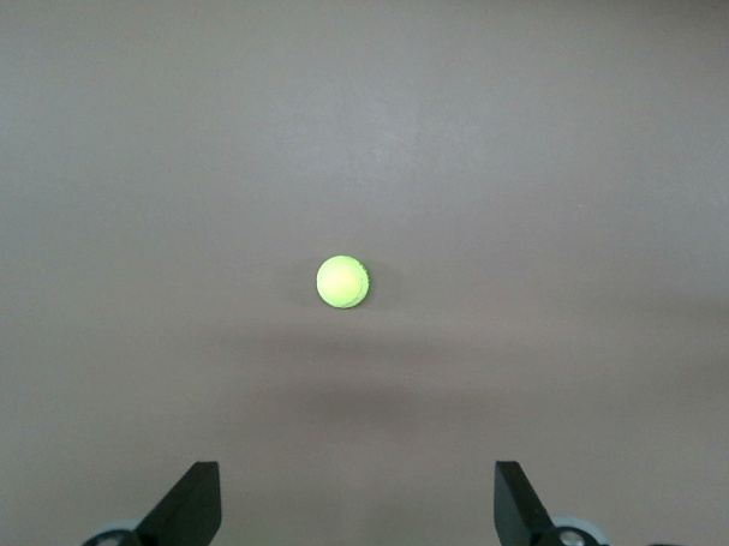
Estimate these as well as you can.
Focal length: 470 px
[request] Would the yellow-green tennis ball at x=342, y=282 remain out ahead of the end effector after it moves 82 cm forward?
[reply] No
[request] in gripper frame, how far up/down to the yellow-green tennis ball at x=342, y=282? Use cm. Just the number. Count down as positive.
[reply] -4
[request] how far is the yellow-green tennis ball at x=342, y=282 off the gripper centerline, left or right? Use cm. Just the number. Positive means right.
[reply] -5
